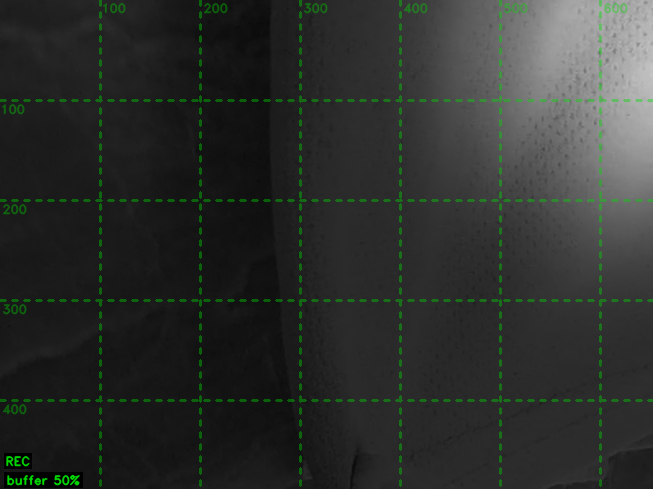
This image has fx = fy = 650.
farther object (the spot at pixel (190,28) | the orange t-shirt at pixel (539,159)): The orange t-shirt at pixel (539,159).
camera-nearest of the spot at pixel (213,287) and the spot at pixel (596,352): The spot at pixel (213,287).
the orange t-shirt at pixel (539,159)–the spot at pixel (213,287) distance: 53 mm.
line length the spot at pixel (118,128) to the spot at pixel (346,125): 26 mm.
